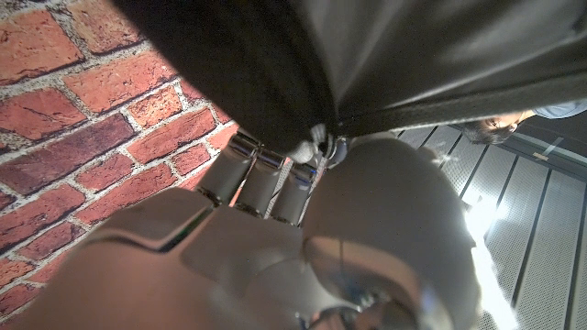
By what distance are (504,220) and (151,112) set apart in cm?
172.5

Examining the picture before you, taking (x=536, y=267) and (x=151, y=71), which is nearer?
(x=151, y=71)

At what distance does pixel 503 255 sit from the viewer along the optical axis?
1.093 metres

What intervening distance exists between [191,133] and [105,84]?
0.165m

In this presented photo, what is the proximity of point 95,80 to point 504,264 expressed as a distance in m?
1.693

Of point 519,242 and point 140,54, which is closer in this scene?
point 140,54

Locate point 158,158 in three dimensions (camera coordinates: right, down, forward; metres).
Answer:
(-0.311, -0.029, 0.457)

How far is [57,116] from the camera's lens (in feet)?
1.034

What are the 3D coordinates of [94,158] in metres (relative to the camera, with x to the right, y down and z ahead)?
(-0.375, -0.024, 0.376)

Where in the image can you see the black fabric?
(368,55)

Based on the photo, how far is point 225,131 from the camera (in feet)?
1.739

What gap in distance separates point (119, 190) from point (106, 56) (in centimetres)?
25.3

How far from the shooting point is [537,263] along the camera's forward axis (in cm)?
104.7

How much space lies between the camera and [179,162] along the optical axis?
19.41 inches

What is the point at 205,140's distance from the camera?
509 mm

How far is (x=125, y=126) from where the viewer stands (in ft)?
1.255

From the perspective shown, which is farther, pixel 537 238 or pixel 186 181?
pixel 537 238

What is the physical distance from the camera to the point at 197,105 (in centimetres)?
45.6
